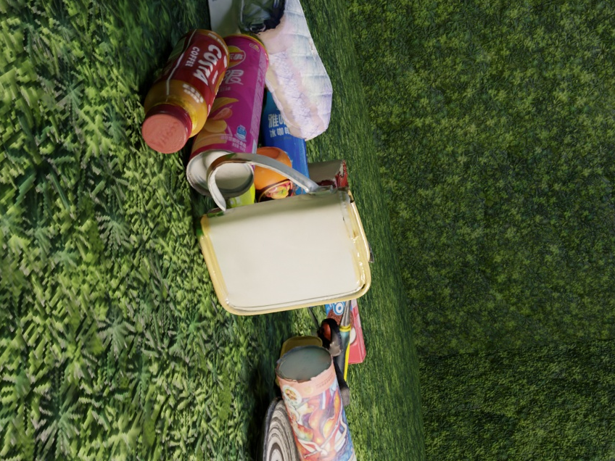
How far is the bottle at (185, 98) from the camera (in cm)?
62.6
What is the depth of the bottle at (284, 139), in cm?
99.7
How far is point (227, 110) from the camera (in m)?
0.702
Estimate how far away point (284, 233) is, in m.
0.645
